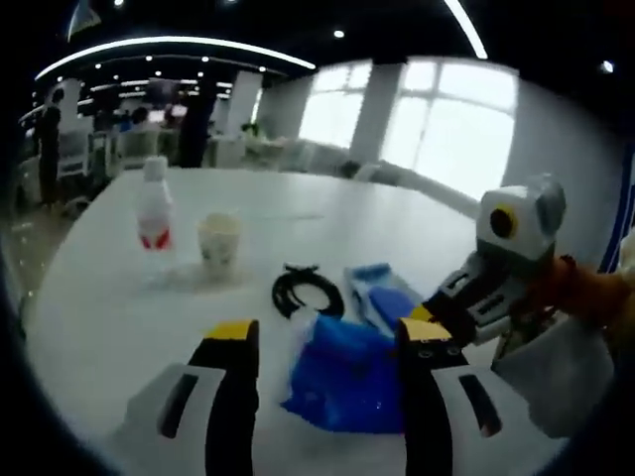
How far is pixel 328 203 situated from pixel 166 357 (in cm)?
69.5

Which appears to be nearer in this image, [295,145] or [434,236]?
[434,236]

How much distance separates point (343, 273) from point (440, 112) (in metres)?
2.689

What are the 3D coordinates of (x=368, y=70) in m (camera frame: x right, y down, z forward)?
(0.716, -2.740, 2.760)

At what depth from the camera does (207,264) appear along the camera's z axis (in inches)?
10.63

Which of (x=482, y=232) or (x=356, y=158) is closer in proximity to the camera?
(x=482, y=232)

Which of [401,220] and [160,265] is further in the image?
[401,220]

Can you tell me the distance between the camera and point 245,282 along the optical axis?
302 millimetres

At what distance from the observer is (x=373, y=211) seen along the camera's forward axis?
0.839 m

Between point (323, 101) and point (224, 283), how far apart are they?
4.306 meters

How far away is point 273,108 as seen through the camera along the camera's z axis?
16.690 feet

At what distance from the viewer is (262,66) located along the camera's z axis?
149.96 inches

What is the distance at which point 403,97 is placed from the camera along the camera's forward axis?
242.1cm

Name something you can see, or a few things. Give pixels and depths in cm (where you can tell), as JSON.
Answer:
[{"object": "paper cup", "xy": [219, 241], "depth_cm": 25.5}, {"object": "black cable coil", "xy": [306, 293]}, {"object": "white table", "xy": [109, 297]}, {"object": "water bottle", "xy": [154, 213]}, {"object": "blue plastic bag", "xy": [342, 382]}]

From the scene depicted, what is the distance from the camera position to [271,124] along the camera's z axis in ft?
16.887

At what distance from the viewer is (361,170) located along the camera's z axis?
1.493 metres

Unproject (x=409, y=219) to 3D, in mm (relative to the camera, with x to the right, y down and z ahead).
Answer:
(363, -56, 876)

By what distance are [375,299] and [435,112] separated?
276.0 centimetres
